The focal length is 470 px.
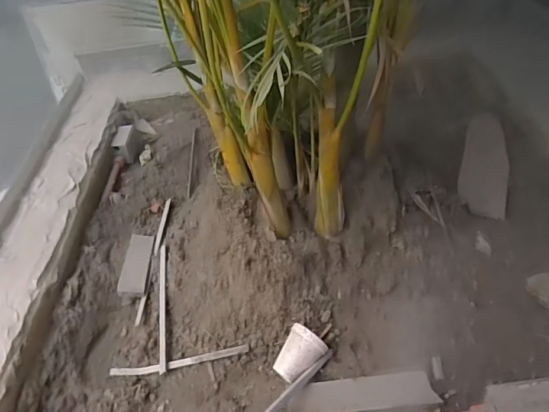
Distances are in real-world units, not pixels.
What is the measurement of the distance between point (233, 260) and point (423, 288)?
0.410m

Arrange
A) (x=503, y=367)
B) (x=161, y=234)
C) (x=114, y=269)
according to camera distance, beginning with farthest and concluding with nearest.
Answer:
(x=161, y=234), (x=114, y=269), (x=503, y=367)

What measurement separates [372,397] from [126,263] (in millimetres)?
648

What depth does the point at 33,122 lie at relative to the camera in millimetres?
2348

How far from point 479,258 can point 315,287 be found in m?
0.387

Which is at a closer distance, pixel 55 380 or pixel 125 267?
pixel 55 380

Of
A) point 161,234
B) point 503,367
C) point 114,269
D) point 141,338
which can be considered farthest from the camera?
point 161,234

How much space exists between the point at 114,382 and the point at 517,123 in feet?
4.104

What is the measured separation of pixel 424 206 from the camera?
1064mm

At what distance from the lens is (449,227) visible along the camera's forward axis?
1.069 m

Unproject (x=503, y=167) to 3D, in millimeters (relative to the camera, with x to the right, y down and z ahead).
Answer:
(622, -105, 1266)

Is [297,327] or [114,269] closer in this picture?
[297,327]

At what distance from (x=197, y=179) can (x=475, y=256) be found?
2.680ft

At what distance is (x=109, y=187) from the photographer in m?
1.397

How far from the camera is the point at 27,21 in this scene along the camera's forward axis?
1850 millimetres

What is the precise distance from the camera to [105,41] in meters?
1.750

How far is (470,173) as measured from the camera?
127.7 cm

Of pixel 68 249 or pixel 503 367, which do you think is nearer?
pixel 503 367

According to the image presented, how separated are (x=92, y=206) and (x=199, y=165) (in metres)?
0.361

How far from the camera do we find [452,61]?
172.4 centimetres

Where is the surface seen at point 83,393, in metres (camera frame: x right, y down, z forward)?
(-0.364, 0.358, 0.890)

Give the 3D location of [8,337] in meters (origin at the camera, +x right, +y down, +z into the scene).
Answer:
(-0.496, 0.244, 0.870)

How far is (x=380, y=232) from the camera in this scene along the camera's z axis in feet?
3.314
